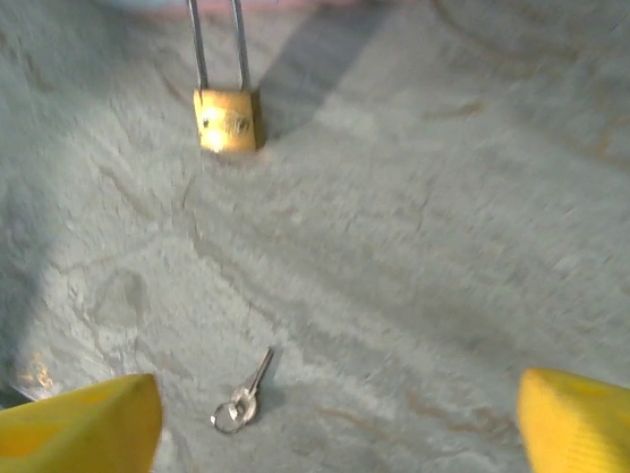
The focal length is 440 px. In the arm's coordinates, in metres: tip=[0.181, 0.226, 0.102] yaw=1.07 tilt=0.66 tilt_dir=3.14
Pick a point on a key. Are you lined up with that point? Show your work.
Key: at (245, 394)
Going straight down, the gripper lands at: (416, 338)
Error right in the image ~ -0.076 m
Error up in the image ~ -0.027 m
Image right, in the arm's axes = (cos(yaw), sin(yaw)) = (cos(1.07), sin(1.07)) = (0.480, 0.877)
Image up, in the arm's axes = (-sin(yaw), cos(yaw)) = (-0.877, 0.480)
Move = error right * image right + error up * image up = -0.076 * (0.480, 0.877) + (-0.027) * (-0.877, 0.480) = (-0.013, -0.080) m
Target = tip + move = (0.181, 0.226) + (-0.013, -0.080) = (0.168, 0.146) m
Length of the move = sqrt((-0.013)**2 + (-0.080)**2) = 0.081 m
Lined up (within 0.02 m)? 0.081 >= 0.02, so no
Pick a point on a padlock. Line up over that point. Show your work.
Padlock: at (227, 120)
Going straight down, the gripper lands at: (416, 338)
Error right in the image ~ -0.075 m
Error up in the image ~ 0.090 m
Image right, in the arm's axes = (cos(yaw), sin(yaw)) = (cos(1.07), sin(1.07)) = (0.480, 0.877)
Image up, in the arm's axes = (-sin(yaw), cos(yaw)) = (-0.877, 0.480)
Move = error right * image right + error up * image up = -0.075 * (0.480, 0.877) + 0.090 * (-0.877, 0.480) = (-0.115, -0.023) m
Target = tip + move = (0.181, 0.226) + (-0.115, -0.023) = (0.066, 0.203) m
Length of the move = sqrt((-0.115)**2 + (-0.023)**2) = 0.117 m
Lined up before the move (within 0.02 m)? 0.117 >= 0.02, so no
